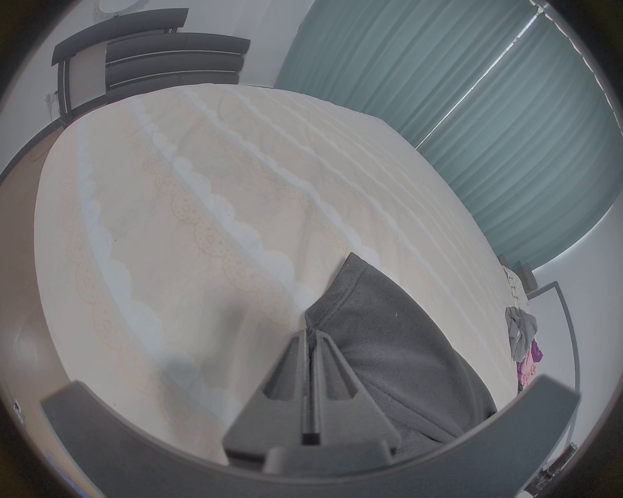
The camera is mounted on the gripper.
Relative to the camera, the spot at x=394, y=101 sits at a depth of 103.5 cm.
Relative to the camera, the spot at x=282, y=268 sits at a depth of 10.9 cm.
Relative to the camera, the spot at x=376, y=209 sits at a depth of 20.2 cm.
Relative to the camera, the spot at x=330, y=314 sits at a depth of 10.2 cm.
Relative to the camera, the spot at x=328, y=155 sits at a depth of 22.5 cm.
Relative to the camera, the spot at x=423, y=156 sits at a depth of 114.3 cm.
